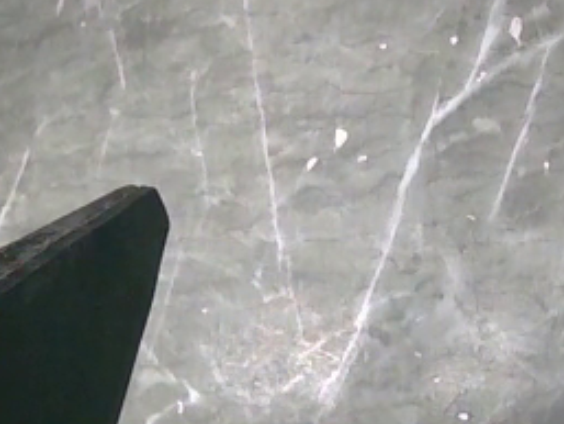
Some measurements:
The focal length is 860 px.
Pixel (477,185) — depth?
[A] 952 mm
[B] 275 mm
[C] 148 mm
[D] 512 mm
B
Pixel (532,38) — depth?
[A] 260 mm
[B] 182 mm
A
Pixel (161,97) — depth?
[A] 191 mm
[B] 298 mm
B
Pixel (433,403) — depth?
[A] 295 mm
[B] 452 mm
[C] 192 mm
A
